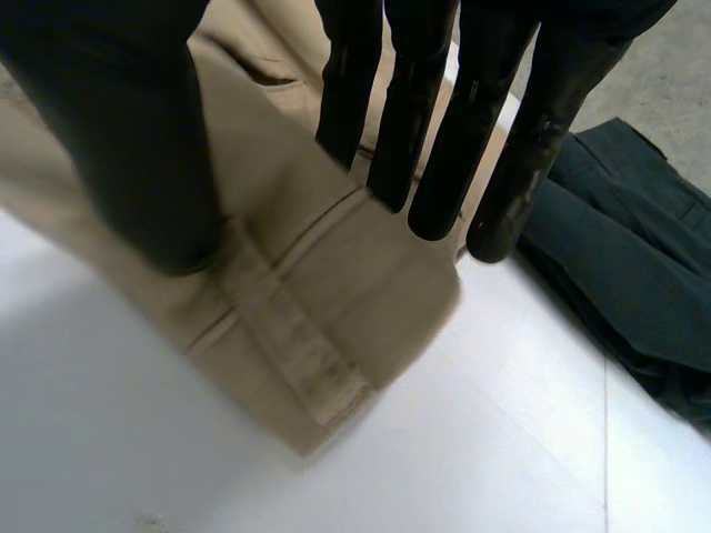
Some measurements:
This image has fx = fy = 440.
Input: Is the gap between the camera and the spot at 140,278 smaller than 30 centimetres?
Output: Yes
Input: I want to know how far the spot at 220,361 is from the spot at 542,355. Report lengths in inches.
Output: 6.1 inches
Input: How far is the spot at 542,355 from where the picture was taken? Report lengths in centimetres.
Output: 20.5 centimetres
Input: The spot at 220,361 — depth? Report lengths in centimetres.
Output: 11.5 centimetres
